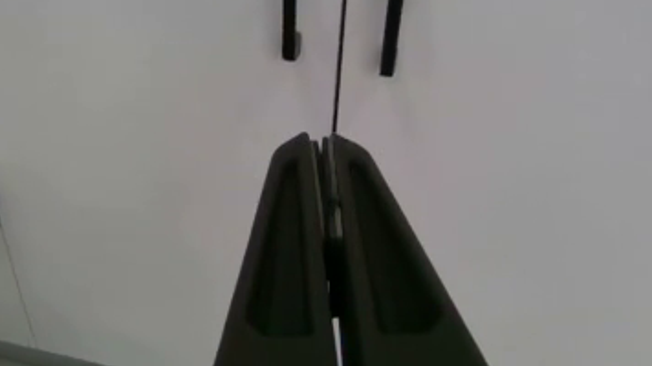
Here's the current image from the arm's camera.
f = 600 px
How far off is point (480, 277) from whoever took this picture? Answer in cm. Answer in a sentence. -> From the lens, point (480, 277) is about 64.7 centimetres away.
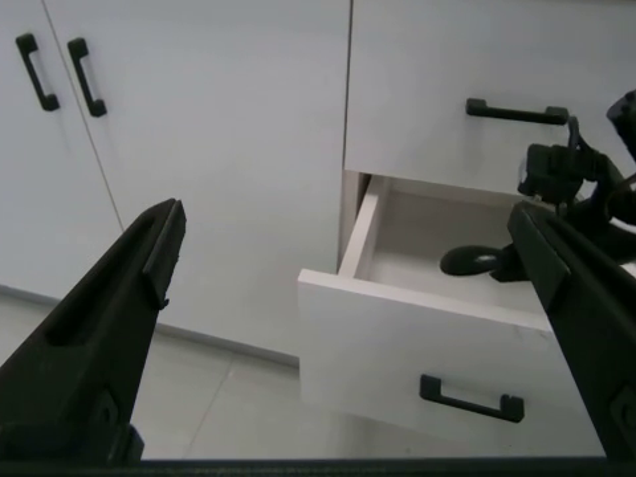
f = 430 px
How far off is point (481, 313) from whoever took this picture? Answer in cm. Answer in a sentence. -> From the lens, point (481, 313) is about 38.2 centimetres away.
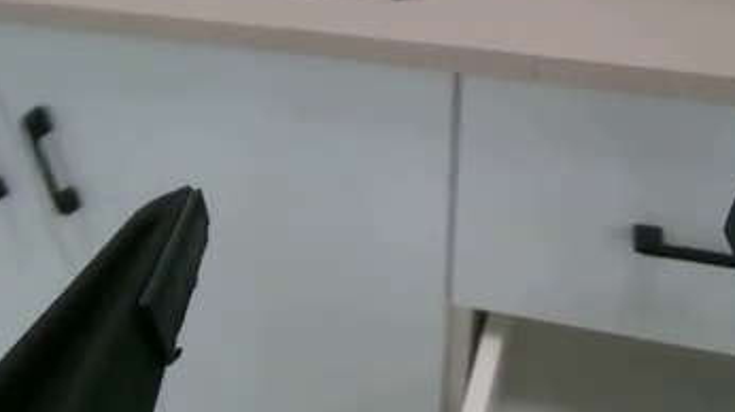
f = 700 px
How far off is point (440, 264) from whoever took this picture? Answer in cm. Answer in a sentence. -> From the lens, point (440, 264) is about 56.2 centimetres away.
